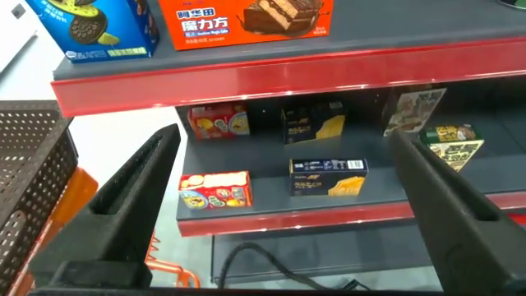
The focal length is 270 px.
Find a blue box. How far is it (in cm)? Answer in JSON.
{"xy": [103, 30], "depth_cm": 26.7}
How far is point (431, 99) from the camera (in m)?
0.639
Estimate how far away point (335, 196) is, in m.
0.648
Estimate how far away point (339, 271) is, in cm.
93.5
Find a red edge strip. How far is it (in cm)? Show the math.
Location: (360, 69)
Endpoints: (288, 57), (291, 94)
Size in the image = √((291 − 288)² + (94 − 57)²) = 37 px
Real size ≈ 3.8 cm
Distance = focal length × real size / size in the image = 270 × 3.8 / 37 = 27.7 cm
